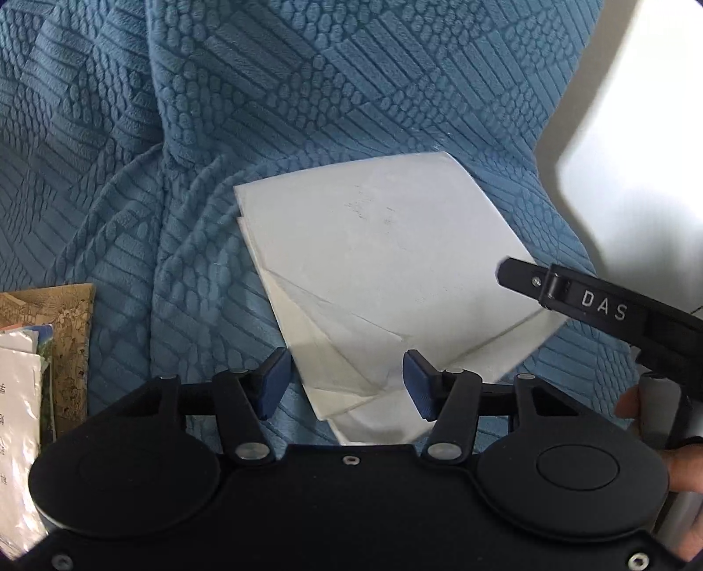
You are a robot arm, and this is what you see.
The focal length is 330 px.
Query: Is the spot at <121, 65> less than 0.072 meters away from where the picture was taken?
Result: nope
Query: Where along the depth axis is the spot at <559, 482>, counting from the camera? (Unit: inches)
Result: approximately 1.7 inches
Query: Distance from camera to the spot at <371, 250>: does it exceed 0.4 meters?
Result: nope
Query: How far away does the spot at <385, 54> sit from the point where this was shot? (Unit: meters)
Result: approximately 0.195 meters
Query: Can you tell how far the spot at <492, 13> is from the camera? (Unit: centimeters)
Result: approximately 17.0 centimeters
